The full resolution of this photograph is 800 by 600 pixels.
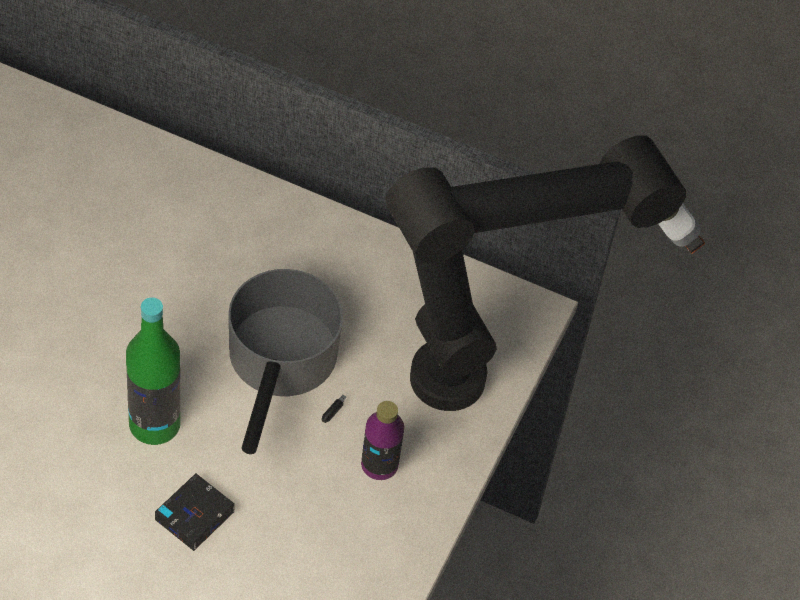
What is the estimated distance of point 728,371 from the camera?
4.310m

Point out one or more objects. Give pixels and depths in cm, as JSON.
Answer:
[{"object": "plug", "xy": [333, 409], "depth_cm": 317.1}, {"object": "box", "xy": [194, 511], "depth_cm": 303.7}]

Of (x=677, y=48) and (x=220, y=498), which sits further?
(x=677, y=48)

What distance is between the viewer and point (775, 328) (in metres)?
4.381

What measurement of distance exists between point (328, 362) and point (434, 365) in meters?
0.158

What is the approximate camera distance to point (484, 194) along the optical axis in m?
2.840

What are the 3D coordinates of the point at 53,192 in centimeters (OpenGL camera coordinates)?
(-54.9, 17.0, -337.8)

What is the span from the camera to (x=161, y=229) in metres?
3.353

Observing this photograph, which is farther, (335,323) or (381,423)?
(335,323)

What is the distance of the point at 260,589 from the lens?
300.4 centimetres

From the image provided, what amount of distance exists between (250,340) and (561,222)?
1.727ft

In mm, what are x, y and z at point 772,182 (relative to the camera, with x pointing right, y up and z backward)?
(805, 254, -4605)

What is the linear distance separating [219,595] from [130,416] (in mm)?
301

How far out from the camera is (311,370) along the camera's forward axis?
3.151m

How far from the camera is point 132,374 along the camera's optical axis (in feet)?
9.819

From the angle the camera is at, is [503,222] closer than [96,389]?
Yes

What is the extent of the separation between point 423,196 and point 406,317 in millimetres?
513

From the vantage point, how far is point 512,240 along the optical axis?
135.36 inches
